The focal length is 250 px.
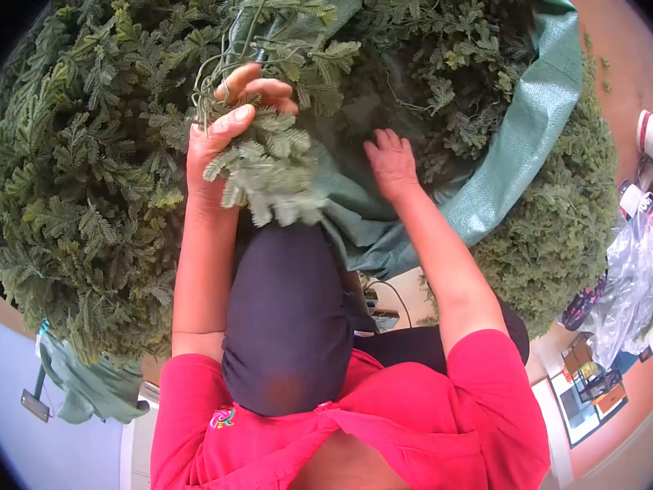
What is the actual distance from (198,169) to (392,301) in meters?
0.862

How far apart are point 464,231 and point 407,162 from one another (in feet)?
0.515

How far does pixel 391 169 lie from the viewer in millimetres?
406

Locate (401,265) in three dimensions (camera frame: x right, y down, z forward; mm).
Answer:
(151, 41, 487)

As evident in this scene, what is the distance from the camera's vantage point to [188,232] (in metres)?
0.245

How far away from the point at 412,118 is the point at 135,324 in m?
0.671

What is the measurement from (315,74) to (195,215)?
0.656 feet

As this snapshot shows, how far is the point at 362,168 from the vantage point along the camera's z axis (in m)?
0.504

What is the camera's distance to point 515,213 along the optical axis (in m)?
0.463

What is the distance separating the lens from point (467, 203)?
1.311 ft

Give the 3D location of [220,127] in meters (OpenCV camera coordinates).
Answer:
(-0.086, -0.095, 0.173)

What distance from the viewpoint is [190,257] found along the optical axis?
0.247m

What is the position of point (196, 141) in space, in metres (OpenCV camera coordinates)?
(-0.111, -0.089, 0.180)

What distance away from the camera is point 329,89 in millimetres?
245

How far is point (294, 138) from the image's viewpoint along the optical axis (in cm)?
18.8

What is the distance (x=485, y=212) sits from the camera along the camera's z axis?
0.366m
